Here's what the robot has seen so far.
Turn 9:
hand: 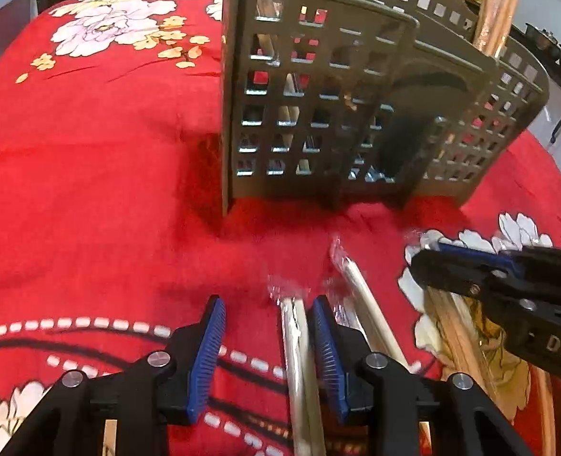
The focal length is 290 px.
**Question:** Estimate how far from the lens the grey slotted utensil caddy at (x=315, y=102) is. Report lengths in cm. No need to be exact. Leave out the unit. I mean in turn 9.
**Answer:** 11

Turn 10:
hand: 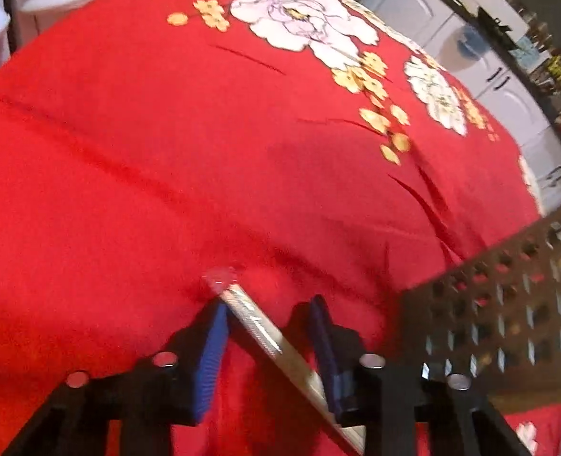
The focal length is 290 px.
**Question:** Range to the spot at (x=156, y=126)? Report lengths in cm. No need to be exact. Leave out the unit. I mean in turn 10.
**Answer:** 13

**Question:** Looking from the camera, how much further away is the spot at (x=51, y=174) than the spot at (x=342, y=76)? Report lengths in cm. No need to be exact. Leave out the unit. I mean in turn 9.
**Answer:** 3

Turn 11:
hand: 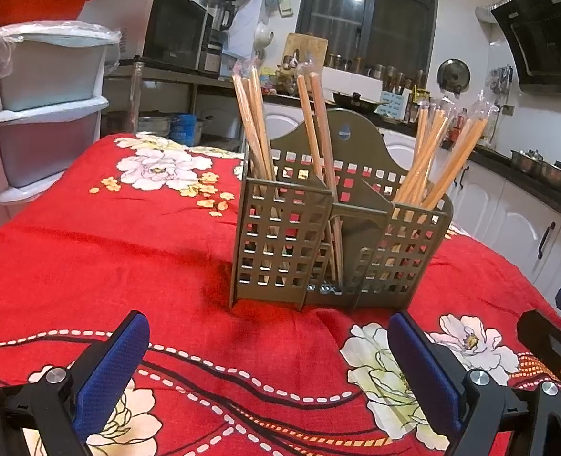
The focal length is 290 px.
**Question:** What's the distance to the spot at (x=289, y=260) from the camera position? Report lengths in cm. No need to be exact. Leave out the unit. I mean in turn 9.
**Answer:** 13

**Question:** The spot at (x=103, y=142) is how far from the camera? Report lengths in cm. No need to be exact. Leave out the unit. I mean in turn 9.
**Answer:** 15

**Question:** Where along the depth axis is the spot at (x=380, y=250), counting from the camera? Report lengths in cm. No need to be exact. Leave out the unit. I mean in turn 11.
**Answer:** 23

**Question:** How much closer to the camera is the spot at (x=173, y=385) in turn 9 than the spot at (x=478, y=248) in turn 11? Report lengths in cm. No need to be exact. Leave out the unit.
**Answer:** 37

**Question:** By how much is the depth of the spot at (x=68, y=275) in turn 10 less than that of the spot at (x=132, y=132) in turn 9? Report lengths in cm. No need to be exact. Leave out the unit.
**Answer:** 7

